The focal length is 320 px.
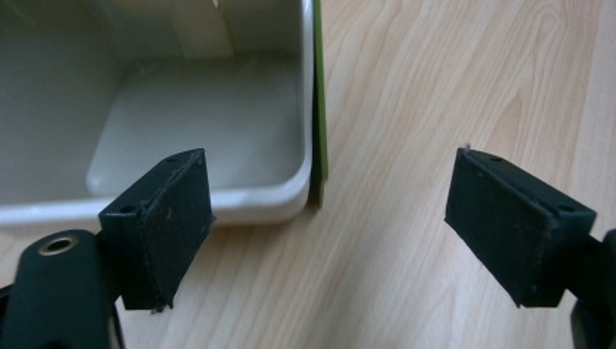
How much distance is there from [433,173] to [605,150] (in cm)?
10.9

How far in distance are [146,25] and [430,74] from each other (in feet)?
0.658

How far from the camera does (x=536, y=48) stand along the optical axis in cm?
23.9

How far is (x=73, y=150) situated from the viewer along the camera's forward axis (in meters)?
0.183

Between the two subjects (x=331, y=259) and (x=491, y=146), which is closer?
(x=331, y=259)

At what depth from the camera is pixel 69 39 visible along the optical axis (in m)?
0.186

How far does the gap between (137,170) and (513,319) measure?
0.216m

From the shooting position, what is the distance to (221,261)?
163mm

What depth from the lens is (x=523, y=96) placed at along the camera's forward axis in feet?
0.706

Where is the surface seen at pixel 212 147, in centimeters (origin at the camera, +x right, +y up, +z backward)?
(-6.0, 1.7, -19.7)

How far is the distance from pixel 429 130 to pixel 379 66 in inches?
2.55

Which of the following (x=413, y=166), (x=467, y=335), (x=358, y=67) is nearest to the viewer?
(x=467, y=335)

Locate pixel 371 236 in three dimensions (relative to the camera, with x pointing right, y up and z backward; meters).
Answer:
(0.034, -0.033, -0.168)

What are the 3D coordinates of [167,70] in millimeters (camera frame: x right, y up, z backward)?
(-104, 77, -231)

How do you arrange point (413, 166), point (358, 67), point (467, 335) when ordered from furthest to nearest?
1. point (358, 67)
2. point (413, 166)
3. point (467, 335)

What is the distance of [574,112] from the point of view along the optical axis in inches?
8.15

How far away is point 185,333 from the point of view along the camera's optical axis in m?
0.146

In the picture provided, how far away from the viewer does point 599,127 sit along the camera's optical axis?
0.201m

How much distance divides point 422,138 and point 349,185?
0.191 ft

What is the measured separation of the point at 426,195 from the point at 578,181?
0.297 feet

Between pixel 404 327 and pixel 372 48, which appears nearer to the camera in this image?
pixel 404 327

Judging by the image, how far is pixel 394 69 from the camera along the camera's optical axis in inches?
9.08
